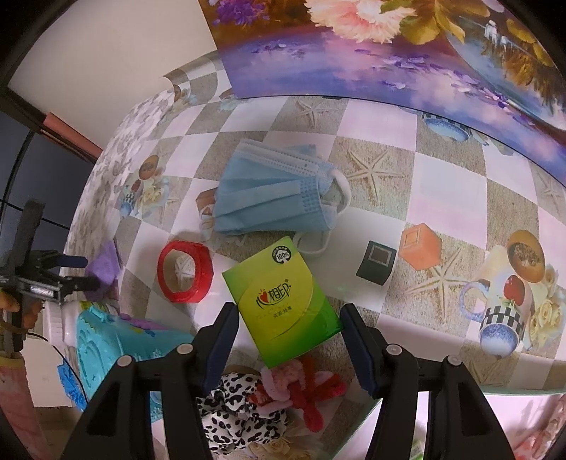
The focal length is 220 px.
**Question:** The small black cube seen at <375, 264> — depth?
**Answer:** Approx. 131 mm.

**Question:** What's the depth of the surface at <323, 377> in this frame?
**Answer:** Approx. 112 mm.

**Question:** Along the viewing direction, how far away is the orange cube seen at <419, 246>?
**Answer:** Approx. 123 mm.

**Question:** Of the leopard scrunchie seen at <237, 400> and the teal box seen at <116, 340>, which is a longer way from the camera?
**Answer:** The leopard scrunchie.

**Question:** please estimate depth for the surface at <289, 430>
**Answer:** Approx. 120 mm.

